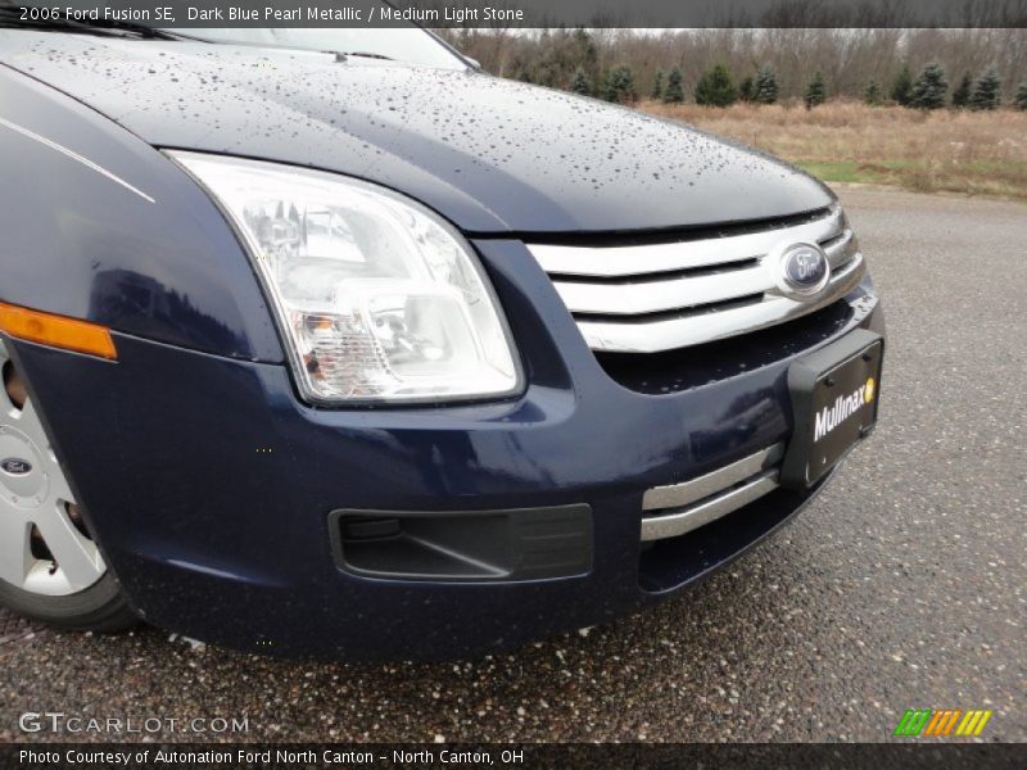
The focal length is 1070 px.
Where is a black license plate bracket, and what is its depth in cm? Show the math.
Location: (832, 404)
Edges: (795, 488), (864, 329)
Span in the image = sqrt((864 - 795)^2 + (488 - 329)^2) = 173 px
Real span ≈ 26.4 cm
Depth = focal length * real span / span in the image = 1070 * 26.4 / 173 = 163.3 cm
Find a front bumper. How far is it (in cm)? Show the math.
Location: (285, 466)
Edges: (80, 498), (818, 485)
Span in the image = sqrt((818 - 80)^2 + (498 - 485)^2) = 738 px
Real span ≈ 95.8 cm
Depth = focal length * real span / span in the image = 1070 * 95.8 / 738 = 138.9 cm
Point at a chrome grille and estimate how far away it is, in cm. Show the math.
Location: (692, 284)
Edges: (564, 302), (862, 263)
Span in the image = sqrt((862 - 564)^2 + (302 - 263)^2) = 301 px
Real span ≈ 42.4 cm
Depth = focal length * real span / span in the image = 1070 * 42.4 / 301 = 150.7 cm
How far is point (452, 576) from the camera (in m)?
1.40
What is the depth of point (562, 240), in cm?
143.3
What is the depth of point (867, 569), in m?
2.06
